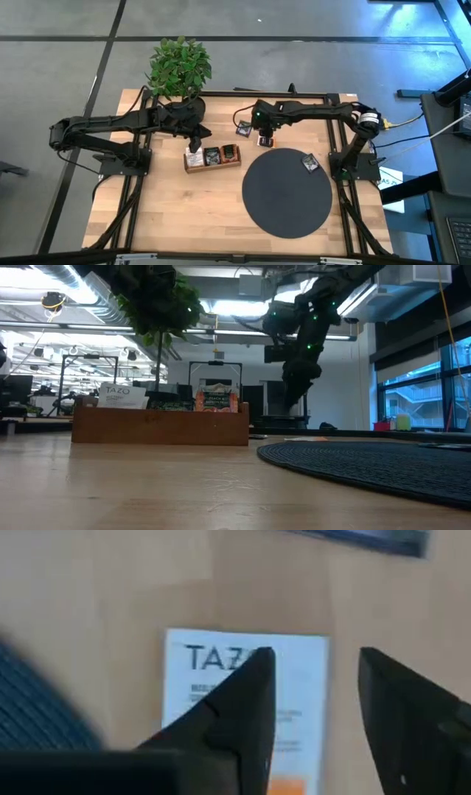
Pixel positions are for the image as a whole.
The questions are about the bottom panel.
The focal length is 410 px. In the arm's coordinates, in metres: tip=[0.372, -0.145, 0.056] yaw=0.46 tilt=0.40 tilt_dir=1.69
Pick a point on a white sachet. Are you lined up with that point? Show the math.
White sachet: pixel (301, 707)
Where the gripper would land: (275, 650)
Error right in the image ≈ 0.011 m
Error up in the image ≈ -0.025 m
Image right, in the arm's axes = (cos(yaw), sin(yaw)) = (cos(0.46), sin(0.46)) = (0.896, 0.444)
Image up, in the arm's axes = (-sin(yaw), cos(yaw)) = (-0.444, 0.896)
Move = error right × image right + error up × image up = 0.011 × (0.896, 0.444) + (-0.025) × (-0.444, 0.896) = (0.021, -0.018) m
Target = tip + move = (0.372, -0.145) + (0.021, -0.018) = (0.393, -0.163) m
Length of the move = √(0.021² + (-0.018)²) = 0.028 m
Lined up (within 0.02 m)? 0.028 ≥ 0.02, so no
